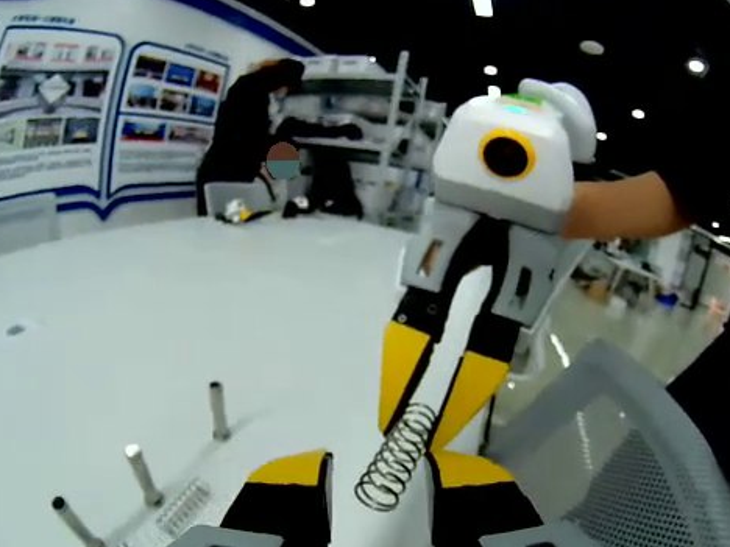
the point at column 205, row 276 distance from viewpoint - 24.5 inches
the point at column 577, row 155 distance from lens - 5.6 inches
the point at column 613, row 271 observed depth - 167.5 inches
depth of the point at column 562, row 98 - 5.3 inches
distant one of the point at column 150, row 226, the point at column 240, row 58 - the point at column 240, row 58
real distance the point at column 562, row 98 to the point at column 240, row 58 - 120.7 inches
